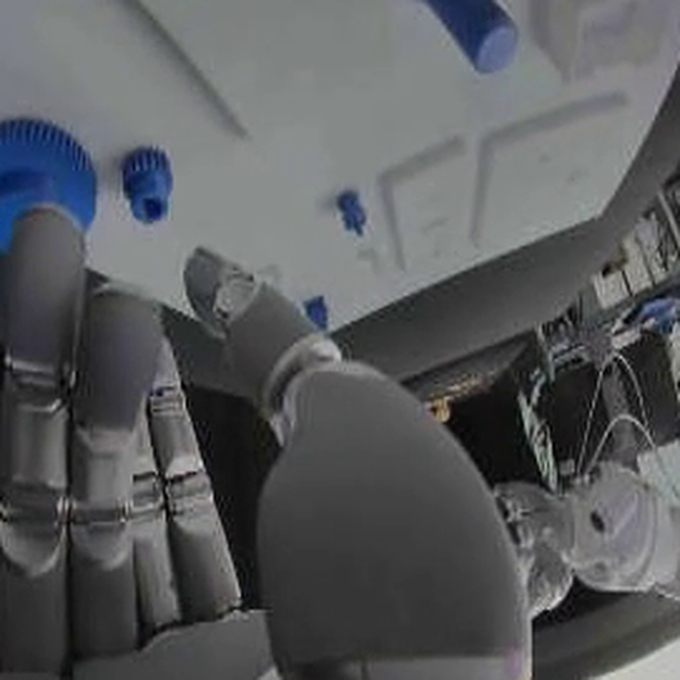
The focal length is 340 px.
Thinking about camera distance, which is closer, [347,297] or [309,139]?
[309,139]

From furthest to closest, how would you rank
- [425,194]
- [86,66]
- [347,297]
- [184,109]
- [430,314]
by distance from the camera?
[430,314], [347,297], [425,194], [184,109], [86,66]

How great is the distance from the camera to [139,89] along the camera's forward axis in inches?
3.83

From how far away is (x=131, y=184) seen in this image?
0.112 metres

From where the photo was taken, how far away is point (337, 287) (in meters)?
0.284

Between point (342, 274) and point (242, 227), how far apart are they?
0.104 metres

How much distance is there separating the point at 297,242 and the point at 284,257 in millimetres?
14

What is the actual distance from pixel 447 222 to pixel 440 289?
0.147 meters

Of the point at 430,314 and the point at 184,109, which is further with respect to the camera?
the point at 430,314

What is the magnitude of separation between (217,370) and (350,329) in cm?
15.5

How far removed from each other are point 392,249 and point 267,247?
0.100 m

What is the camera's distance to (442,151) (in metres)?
0.179

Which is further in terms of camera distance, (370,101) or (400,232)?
(400,232)

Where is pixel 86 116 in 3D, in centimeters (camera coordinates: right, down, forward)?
(-8.5, -7.2, 9.3)

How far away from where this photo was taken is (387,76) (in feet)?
0.431

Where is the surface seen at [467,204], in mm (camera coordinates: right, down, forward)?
(90, -75, 229)

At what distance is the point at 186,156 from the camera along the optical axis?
0.132 m

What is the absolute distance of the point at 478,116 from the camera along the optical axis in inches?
6.42

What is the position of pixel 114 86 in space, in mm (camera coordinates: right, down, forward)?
(-71, -76, 91)

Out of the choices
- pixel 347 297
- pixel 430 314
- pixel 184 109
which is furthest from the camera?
pixel 430 314

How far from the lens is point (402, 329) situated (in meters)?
0.456

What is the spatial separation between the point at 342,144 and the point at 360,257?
9.9 cm

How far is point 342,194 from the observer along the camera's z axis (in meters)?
0.190
